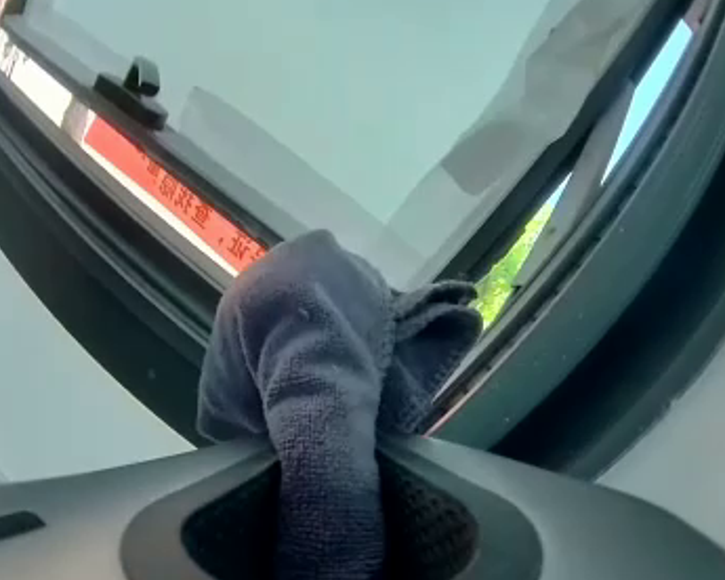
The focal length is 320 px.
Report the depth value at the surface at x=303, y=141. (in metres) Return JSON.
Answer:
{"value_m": 0.288}
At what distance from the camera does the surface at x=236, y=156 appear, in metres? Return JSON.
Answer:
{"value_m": 0.301}
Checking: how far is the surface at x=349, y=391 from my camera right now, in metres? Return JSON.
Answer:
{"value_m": 0.090}
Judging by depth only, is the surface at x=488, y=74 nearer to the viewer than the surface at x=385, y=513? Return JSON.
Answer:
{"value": false}
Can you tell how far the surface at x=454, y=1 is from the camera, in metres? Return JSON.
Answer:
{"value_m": 0.222}
